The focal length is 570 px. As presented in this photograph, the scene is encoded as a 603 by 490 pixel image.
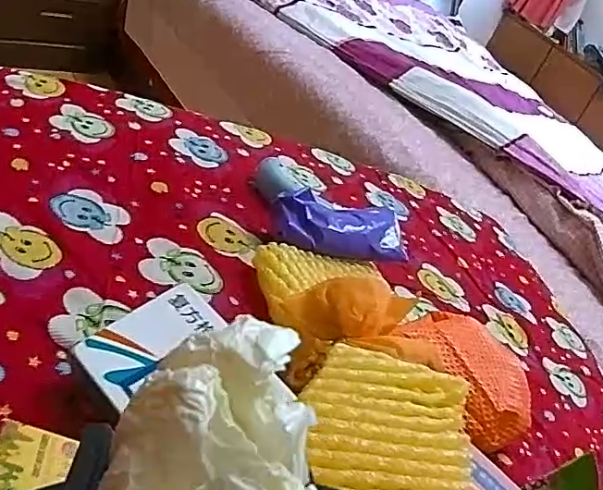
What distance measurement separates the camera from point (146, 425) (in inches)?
3.18

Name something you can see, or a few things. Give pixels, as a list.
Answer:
- white packet (151, 345)
- yellow box (26, 474)

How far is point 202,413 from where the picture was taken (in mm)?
81

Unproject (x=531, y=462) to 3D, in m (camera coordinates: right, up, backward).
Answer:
(0.121, -0.106, -0.258)

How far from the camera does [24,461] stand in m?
0.130

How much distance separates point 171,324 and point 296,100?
3.076 ft

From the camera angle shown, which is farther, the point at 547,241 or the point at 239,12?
the point at 239,12

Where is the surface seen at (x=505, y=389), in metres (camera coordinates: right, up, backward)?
(0.093, -0.062, -0.239)

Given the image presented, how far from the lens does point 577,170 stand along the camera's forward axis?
1387 mm

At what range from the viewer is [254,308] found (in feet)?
0.832

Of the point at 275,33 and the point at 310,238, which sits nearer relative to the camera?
the point at 310,238

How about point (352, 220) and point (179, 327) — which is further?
point (352, 220)

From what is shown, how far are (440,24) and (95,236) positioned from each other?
228.9 cm

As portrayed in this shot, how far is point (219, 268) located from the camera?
0.263 metres

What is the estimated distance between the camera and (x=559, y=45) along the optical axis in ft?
9.912

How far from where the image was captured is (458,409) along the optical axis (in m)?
0.171

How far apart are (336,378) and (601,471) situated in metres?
0.220

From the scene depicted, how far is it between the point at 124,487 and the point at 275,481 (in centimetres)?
2.3
